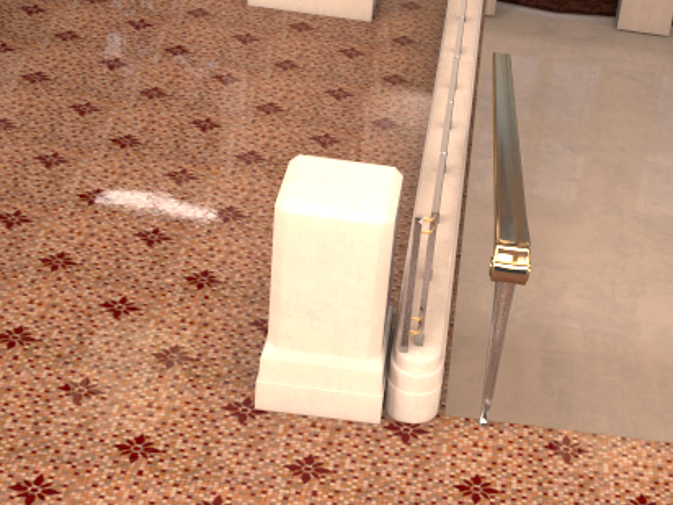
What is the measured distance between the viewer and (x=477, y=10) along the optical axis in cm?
785

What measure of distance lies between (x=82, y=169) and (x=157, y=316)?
3.94 feet

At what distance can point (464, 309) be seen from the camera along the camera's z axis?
11.3 metres

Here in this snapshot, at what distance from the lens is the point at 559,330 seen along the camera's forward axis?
11.1 meters

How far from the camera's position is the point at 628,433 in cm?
1001

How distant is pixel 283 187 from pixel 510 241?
2.55 ft

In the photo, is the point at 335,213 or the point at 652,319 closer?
the point at 335,213

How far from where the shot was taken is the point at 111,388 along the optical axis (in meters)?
5.14

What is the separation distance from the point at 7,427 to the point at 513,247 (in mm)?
1785

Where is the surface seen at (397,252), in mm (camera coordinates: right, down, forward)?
(260, 1, 6076)

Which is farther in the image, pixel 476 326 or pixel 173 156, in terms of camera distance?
pixel 476 326

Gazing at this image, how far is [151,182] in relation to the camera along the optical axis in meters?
6.44

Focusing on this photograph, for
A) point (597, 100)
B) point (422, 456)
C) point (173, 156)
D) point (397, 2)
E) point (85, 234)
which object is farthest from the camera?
point (597, 100)

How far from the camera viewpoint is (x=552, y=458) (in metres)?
4.94

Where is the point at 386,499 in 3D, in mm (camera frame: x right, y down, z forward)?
(164, 810, 4709)

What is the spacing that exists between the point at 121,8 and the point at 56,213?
2264mm

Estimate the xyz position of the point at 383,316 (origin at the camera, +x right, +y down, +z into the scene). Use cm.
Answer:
(16, 22, 489)

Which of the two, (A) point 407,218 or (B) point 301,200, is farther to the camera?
(A) point 407,218

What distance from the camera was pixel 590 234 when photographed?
12.5 m

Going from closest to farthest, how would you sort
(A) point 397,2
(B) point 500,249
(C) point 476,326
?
(B) point 500,249 → (A) point 397,2 → (C) point 476,326

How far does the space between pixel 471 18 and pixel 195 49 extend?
1462mm

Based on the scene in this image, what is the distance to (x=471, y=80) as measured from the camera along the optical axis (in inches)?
277

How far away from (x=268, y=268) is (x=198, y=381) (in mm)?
822
